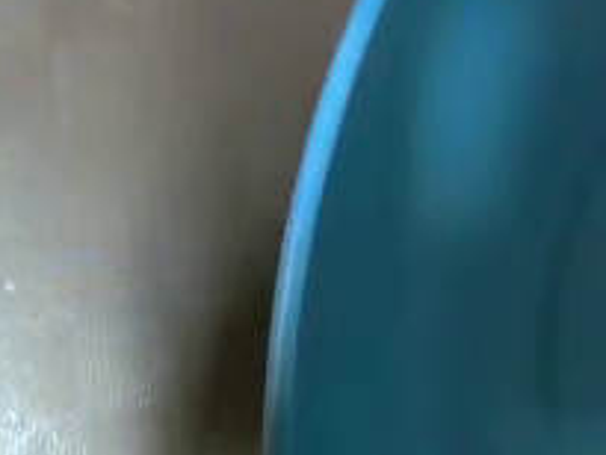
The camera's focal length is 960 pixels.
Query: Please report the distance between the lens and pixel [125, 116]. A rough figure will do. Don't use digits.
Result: thirteen centimetres
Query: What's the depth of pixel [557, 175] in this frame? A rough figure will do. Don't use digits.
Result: twelve centimetres
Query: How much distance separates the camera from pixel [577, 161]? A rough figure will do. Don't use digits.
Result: twelve centimetres
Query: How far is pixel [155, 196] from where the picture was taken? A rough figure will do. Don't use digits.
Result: thirteen centimetres
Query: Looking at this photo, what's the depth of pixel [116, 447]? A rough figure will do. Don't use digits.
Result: thirteen centimetres
